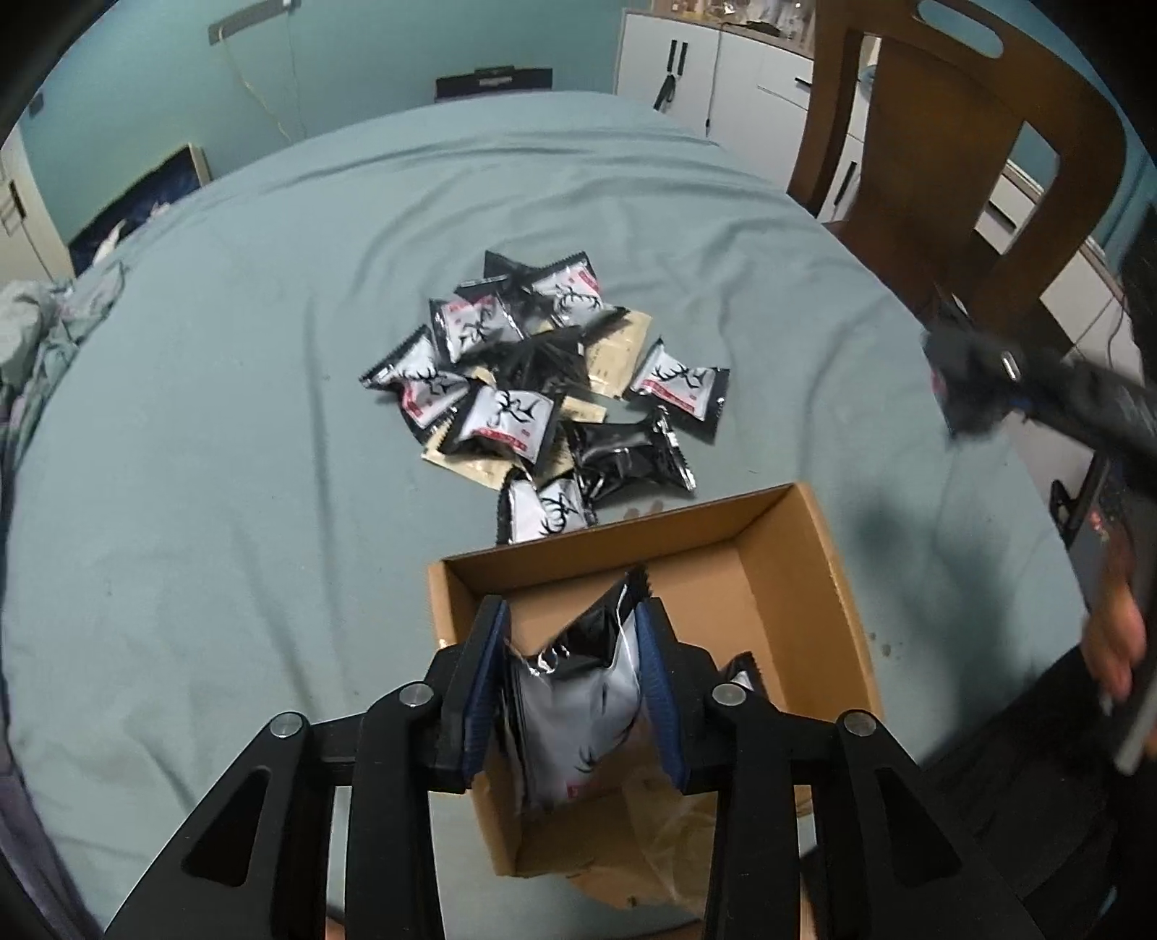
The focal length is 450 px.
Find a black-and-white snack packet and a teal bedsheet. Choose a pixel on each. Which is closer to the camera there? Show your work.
Black-and-white snack packet: pixel (693, 392), depth ≈ 29.1 cm
Teal bedsheet: pixel (231, 526), depth ≈ 22.9 cm
Depths: 22.9 < 29.1
Closer to the camera: teal bedsheet
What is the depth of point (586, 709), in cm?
9.8
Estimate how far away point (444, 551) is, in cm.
23.9
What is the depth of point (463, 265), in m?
0.346
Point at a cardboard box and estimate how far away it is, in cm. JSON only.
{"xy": [745, 573], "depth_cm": 24.6}
